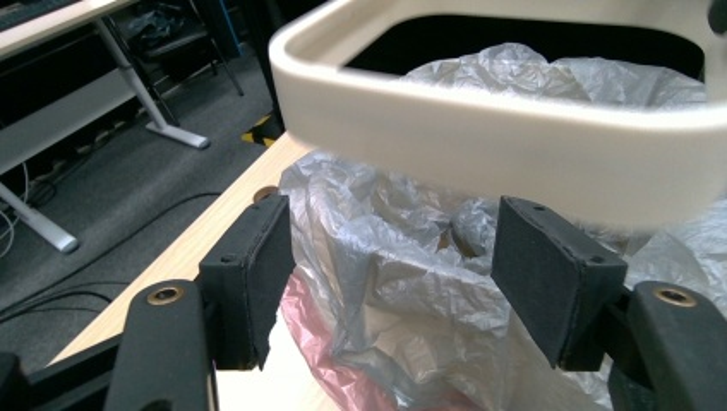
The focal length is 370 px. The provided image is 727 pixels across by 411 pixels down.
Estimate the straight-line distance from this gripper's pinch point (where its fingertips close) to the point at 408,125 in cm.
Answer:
3.3

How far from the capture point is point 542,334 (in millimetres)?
80

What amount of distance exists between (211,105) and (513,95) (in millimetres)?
2315

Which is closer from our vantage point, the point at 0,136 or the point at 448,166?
the point at 448,166

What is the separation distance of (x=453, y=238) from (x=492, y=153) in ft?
0.489

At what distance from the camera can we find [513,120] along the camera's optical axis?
0.099m

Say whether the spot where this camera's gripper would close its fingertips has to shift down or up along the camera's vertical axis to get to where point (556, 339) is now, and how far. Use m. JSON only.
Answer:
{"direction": "down", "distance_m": 0.020}

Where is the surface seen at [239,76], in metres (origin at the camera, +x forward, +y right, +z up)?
(2.466, -0.827, 0.862)

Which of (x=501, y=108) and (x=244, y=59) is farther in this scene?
(x=244, y=59)

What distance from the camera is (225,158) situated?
1835 mm

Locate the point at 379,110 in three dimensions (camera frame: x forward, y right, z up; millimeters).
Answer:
(120, 5, 31)

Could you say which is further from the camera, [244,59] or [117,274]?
[244,59]

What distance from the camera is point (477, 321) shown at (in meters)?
0.133

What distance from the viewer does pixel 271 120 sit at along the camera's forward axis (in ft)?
6.385

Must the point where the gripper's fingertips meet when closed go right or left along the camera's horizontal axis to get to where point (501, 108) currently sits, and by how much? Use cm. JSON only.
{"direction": "right", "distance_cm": 2.7}

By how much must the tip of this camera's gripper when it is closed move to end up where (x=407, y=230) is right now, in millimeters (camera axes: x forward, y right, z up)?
(115, 17, -8)

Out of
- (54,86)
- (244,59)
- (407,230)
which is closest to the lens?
(407,230)

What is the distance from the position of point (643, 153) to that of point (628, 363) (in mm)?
52

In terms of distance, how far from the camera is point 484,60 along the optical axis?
24.1 cm

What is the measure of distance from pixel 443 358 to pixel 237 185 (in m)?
0.591

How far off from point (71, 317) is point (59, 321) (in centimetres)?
3.9

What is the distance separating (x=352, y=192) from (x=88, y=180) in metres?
2.191

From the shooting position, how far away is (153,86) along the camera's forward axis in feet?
6.734

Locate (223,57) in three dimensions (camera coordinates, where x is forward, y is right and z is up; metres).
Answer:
(2.357, -0.889, 0.945)

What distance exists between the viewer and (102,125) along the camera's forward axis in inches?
83.24

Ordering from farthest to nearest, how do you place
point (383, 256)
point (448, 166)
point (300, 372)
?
point (300, 372)
point (383, 256)
point (448, 166)

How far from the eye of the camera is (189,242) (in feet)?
1.930
